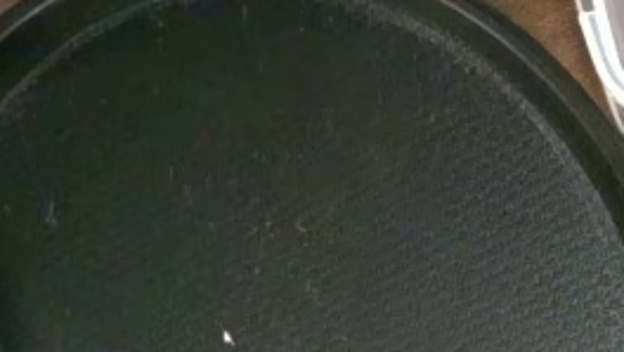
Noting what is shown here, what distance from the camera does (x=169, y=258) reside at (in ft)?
1.08

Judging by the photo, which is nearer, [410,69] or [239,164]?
[410,69]

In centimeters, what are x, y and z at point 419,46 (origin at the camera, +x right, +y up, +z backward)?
(4.1, 4.8, -28.8)

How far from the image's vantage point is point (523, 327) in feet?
0.88

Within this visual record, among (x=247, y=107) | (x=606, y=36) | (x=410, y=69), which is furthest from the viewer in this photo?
(x=247, y=107)

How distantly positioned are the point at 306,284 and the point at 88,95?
0.411 ft

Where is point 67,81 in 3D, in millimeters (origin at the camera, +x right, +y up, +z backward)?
(-101, 39, -351)

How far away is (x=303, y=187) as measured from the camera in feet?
1.00

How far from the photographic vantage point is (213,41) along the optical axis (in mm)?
323

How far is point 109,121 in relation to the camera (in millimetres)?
342

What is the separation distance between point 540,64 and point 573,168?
4.0 cm

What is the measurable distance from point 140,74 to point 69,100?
0.04 m

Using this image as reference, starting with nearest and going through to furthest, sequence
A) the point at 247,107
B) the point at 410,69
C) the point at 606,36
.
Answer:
the point at 606,36 < the point at 410,69 < the point at 247,107

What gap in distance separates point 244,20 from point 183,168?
0.214 feet

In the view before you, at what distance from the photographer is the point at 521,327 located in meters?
0.27

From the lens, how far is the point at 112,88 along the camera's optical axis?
1.122ft

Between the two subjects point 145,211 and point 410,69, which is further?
point 145,211

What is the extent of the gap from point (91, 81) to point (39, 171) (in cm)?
4.6

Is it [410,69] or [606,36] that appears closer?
[606,36]

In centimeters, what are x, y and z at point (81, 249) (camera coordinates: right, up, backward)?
(-9.6, -3.2, -34.7)

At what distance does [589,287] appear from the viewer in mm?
259

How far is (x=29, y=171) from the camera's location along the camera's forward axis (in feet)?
1.18

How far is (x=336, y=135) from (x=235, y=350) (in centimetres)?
9.7
